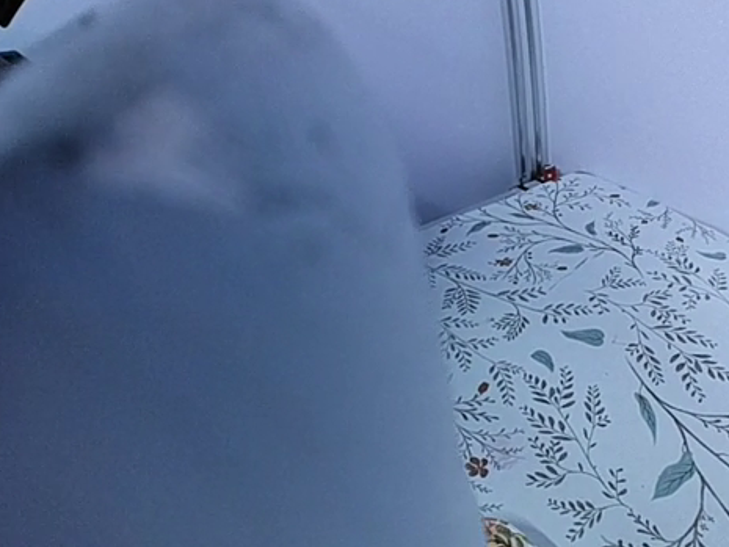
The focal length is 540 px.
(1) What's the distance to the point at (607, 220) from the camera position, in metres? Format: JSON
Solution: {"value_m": 0.481}
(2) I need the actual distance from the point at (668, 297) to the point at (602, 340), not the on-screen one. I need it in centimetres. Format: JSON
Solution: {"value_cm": 7.9}
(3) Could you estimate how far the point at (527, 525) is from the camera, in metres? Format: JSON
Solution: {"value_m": 0.246}
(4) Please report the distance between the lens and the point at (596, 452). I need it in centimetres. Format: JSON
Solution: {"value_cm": 27.3}
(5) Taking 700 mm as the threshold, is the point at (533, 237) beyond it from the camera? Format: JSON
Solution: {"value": false}
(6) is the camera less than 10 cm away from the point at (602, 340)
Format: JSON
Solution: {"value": false}
